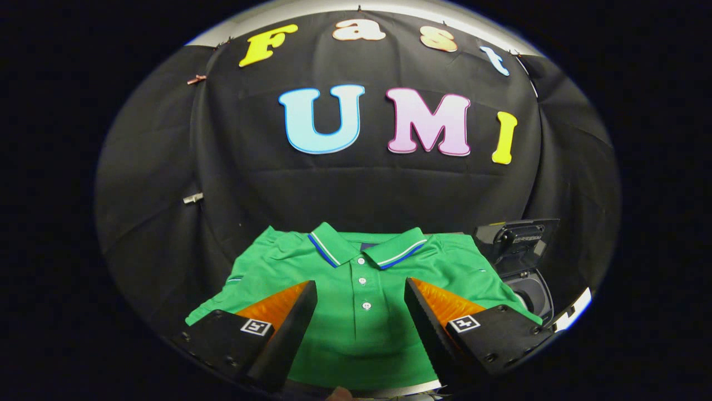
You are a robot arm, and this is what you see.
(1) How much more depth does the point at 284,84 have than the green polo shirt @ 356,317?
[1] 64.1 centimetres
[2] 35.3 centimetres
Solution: [2]
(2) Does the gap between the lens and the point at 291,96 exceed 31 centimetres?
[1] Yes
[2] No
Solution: [1]
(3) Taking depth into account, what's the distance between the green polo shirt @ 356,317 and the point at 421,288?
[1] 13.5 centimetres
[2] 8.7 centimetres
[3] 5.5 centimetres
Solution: [2]
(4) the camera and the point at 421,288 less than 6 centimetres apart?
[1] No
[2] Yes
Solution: [1]
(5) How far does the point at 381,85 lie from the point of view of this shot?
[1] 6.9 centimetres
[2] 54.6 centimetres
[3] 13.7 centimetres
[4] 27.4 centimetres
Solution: [2]
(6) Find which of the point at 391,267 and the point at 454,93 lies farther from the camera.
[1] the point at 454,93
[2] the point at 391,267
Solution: [1]
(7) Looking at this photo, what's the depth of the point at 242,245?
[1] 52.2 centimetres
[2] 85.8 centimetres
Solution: [2]
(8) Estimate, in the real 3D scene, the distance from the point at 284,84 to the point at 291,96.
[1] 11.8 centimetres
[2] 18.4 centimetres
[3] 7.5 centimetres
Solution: [3]
